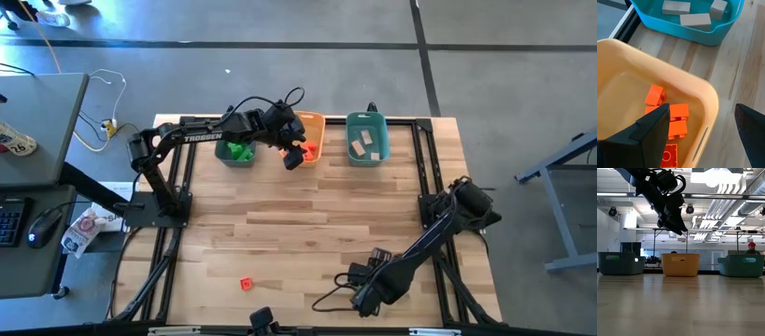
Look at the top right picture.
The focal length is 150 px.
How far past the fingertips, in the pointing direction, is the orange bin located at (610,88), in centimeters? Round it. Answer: Approx. 15 centimeters
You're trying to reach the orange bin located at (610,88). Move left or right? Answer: Left
